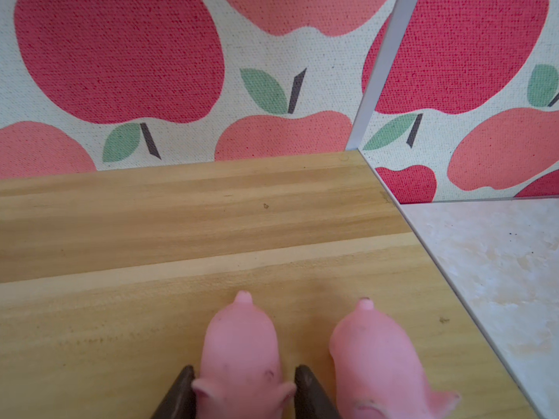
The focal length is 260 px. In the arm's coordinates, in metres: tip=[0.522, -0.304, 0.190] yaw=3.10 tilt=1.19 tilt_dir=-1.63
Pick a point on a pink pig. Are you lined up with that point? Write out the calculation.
Pink pig: pixel (390, 408)
Going straight down, the gripper lands at: (246, 375)
Gap right in the image ≈ 0.044 m
Gap up in the image ≈ -0.011 m
Image right, in the arm's axes = (cos(yaw), sin(yaw)) = (cos(3.10), sin(3.10)) = (-0.999, 0.042)
Image up, in the arm's axes = (-sin(yaw), cos(yaw)) = (-0.042, -0.999)
Move = gap right · image right + gap up · image up = 0.044 · (-0.999, 0.042) + (-0.011) · (-0.042, -0.999) = (-0.043, 0.013) m
Target = tip + move = (0.522, -0.304) + (-0.043, 0.013) = (0.479, -0.291) m
Distance to move = √((-0.043)² + 0.013²) = 0.045 m
Lined up (within 0.02 m)? 0.045 ≥ 0.02, so no
